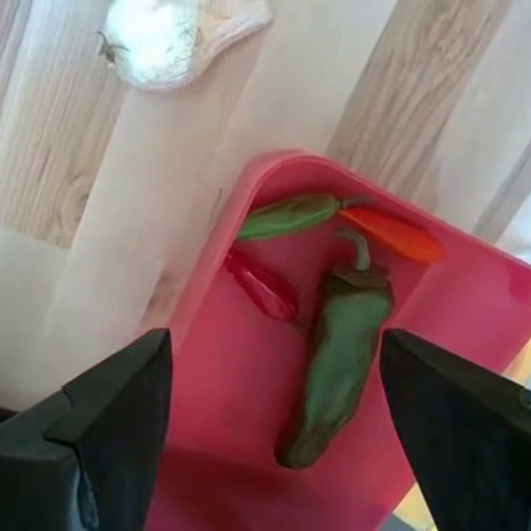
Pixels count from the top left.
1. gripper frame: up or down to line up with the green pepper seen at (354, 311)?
In the gripper's frame, pointing straight at the green pepper seen at (354, 311) requires the gripper to move down.
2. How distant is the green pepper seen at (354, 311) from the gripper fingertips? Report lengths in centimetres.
11.0 centimetres away.
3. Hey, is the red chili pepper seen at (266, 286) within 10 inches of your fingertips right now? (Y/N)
Y
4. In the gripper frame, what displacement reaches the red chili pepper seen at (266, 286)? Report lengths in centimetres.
The gripper should go 0.5 centimetres to the right, 3.0 centimetres down and 11.6 centimetres forward.
